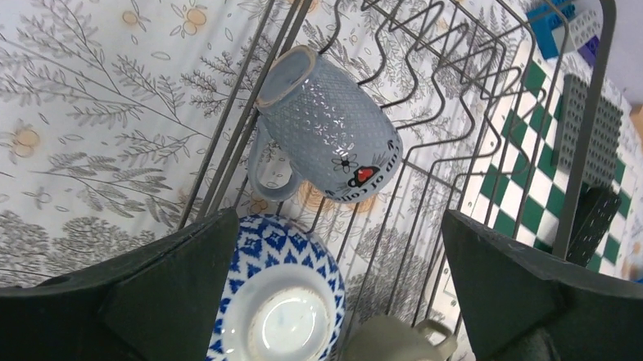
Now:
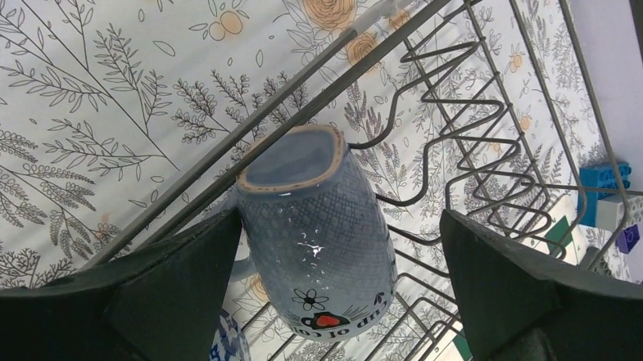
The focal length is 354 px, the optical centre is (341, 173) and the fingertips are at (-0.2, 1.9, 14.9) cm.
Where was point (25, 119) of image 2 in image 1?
[99, 143]
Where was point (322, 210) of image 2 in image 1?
[320, 91]
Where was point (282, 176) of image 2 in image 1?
[283, 86]
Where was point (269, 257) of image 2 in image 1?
[305, 145]
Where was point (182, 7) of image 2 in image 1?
[158, 21]
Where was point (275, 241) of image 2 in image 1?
[300, 127]
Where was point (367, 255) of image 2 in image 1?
[365, 114]
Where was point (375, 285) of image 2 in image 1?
[382, 135]
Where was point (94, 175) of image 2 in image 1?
[159, 165]
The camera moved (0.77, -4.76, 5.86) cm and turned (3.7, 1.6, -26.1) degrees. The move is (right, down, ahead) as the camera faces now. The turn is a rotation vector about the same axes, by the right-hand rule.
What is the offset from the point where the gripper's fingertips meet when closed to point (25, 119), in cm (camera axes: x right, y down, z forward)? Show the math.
Same point in image 1: (99, 143)
Lens distortion: small
Corrected for the turn = (99, 143) rotated by (-3.7, -1.6, 26.1) degrees = (121, 59)
Shift in x = 121 - 25 = 96 px
Pixels from centre = 121 - 341 = -220 px
Depth = (focal length * move right - pixels from centre * move ahead) / shift = (354 * 0.77 - (-220) * 5.86) / 96 = (272.58 - (-1289.2)) / 96 = 1561.78 / 96 = 16.3 cm
Right of the camera: about -14.8 cm
Down from the camera: about -2.5 cm
Offset = (right, down, depth) - fingertips = (-14.8, -2.5, 16.3) - (-0.2, 1.9, 14.9) = (-14.6, -4.4, 1.4) cm
Between the fingers? no
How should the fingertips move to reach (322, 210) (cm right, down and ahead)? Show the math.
Same point in image 1: (320, 91)
Lens distortion: small
Corrected for the turn = (320, 91) rotated by (-3.7, -1.6, 26.1) degrees = (343, 111)
Shift in y = 111 - 210 = -99 px
Pixels from centre = 111 - 173 = -62 px
Depth = (focal length * move down - pixels from centre * move ahead) / shift = (354 * (-4.76) - (-62) * 5.86) / (-99) = (-1685.04 - (-363.32)) / (-99) = -1321.72 / (-99) = 13.4 cm
Right of the camera = (x - centre x) * depth / focal length = (322 - 341) * 13.4 / 354 = -0.7 cm
Down from the camera = (y - centre y) * depth / focal length = (210 - 173) * 13.4 / 354 = 1.4 cm
Offset = (right, down, depth) - fingertips = (-0.7, 1.4, 13.4) - (-0.2, 1.9, 14.9) = (-0.5, -0.5, -1.5) cm
Between the fingers? maybe
